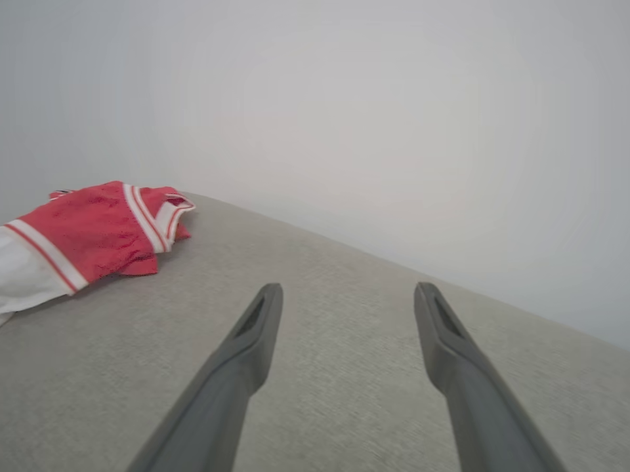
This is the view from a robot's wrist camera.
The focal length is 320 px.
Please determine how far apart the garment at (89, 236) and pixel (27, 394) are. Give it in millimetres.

135 millimetres

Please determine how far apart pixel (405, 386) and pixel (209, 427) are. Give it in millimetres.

203 millimetres

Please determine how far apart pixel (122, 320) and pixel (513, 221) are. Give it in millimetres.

480 millimetres

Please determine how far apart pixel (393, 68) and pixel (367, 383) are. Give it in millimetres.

419 millimetres

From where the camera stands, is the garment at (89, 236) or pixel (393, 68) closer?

The garment at (89, 236)

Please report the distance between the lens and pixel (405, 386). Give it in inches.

9.2 inches

